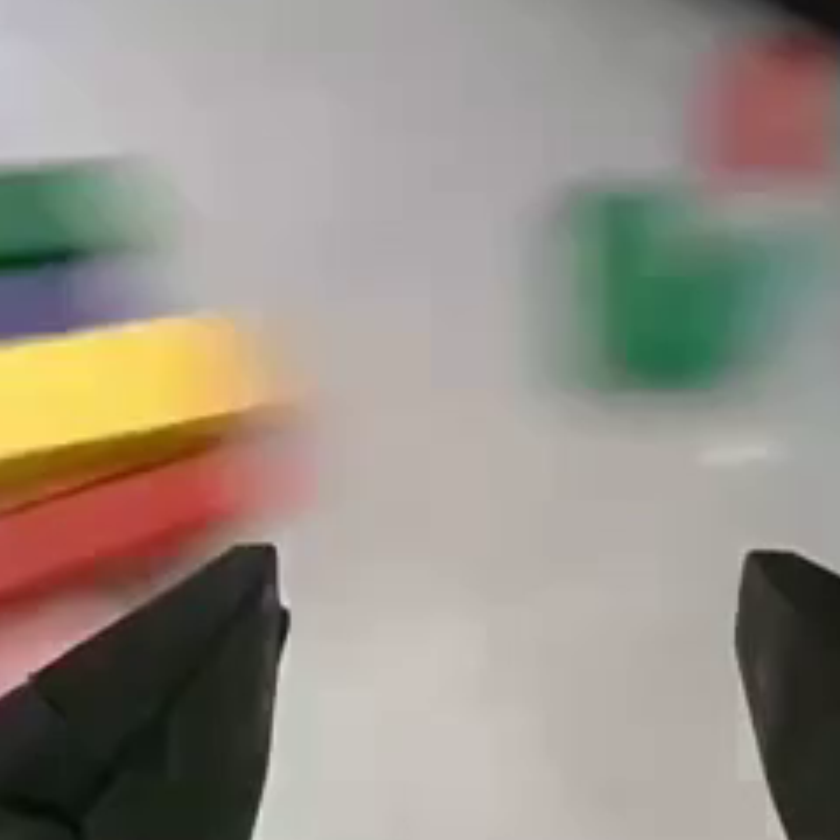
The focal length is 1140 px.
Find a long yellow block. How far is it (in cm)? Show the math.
Location: (12, 414)
Edge pixels: (45, 342), (64, 477)
Size in the image = √((64 - 45)² + (477 - 342)²) = 136 px
Actual size ≈ 2.7 cm
Distance from the camera = focal length × actual size / size in the image = 1140 × 2.7 / 136 = 22.6 cm
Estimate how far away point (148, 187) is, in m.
0.295
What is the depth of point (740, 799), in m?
0.282
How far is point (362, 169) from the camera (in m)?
0.334
